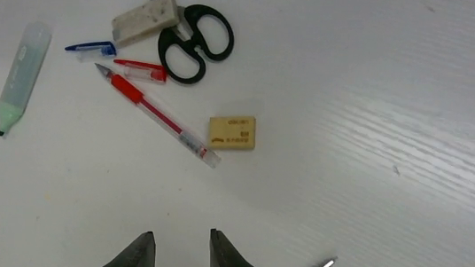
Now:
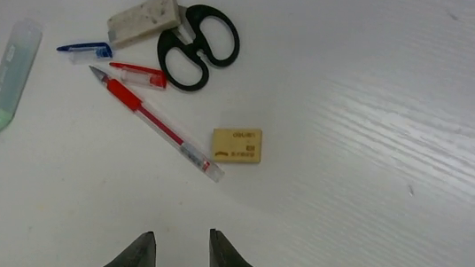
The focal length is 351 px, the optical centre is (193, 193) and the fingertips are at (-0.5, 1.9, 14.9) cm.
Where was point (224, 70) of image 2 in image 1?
[220, 63]
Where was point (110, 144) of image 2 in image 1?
[114, 135]
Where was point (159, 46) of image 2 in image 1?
[160, 43]
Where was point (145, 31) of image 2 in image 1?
[147, 29]
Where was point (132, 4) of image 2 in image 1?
[134, 6]
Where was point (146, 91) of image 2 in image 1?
[147, 85]
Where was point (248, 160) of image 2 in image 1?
[243, 145]
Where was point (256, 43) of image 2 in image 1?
[250, 38]
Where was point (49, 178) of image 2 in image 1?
[56, 169]
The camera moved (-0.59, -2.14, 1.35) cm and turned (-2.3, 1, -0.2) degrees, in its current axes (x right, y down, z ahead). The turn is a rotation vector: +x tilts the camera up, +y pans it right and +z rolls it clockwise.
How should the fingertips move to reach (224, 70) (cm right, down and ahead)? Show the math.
Same point in image 1: (220, 63)
Lens distortion: small
Corrected for the turn = (220, 63) rotated by (2.3, -1, 0.2) degrees = (215, 47)
Shift in y = 47 - 70 = -23 px
Pixels from centre = 47 - 193 = -146 px
Depth = (focal length * move down - pixels from centre * move ahead) / shift = (351 * (-2.14) - (-146) * 1.35) / (-23) = (-751.14 - (-197.1)) / (-23) = -554.04 / (-23) = 24.1 cm
Right of the camera = (x - centre x) * depth / focal length = (224 - 193) * 24.1 / 351 = 2.1 cm
Down from the camera = (y - centre y) * depth / focal length = (70 - 193) * 24.1 / 351 = -8.4 cm
From the fingertips = (right, down, depth) - fingertips = (2.1, -8.4, 24.1) - (-0.5, 1.9, 14.9) = (2.6, -10.3, 9.2) cm
Between the fingers? no
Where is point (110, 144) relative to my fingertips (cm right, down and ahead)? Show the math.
Same point in image 1: (114, 135)
Lens distortion: small
Corrected for the turn = (114, 135) rotated by (2.3, -1, 0.2) degrees = (107, 120)
Shift in y = 120 - 144 = -24 px
Pixels from centre = 120 - 193 = -73 px
Depth = (focal length * move down - pixels from centre * move ahead) / shift = (351 * (-2.14) - (-73) * 1.35) / (-24) = (-751.14 - (-98.55)) / (-24) = -652.59 / (-24) = 27.2 cm
Right of the camera = (x - centre x) * depth / focal length = (110 - 193) * 27.2 / 351 = -6.4 cm
Down from the camera = (y - centre y) * depth / focal length = (144 - 193) * 27.2 / 351 = -3.8 cm
From the fingertips = (right, down, depth) - fingertips = (-6.4, -3.8, 27.2) - (-0.5, 1.9, 14.9) = (-5.9, -5.7, 12.3) cm
Between the fingers? no
